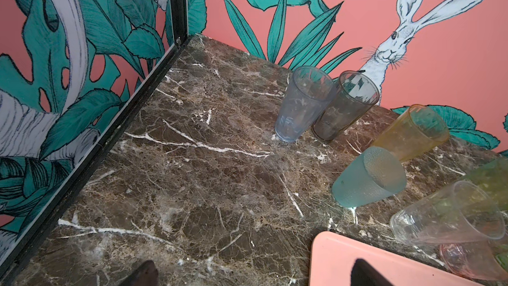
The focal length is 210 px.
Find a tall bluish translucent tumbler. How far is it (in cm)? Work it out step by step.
Position in the image: (373, 178)
Endpoints: (358, 156), (375, 200)
Apparent size = √((375 - 358)² + (200 - 156)²) = 47 px
Real size ≈ 7.5 cm
Distance from the camera = focal length · real size / apparent size = 210 · 7.5 / 47 = 33.5 cm
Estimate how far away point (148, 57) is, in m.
0.509
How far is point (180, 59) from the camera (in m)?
0.521
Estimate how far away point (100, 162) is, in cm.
36.2
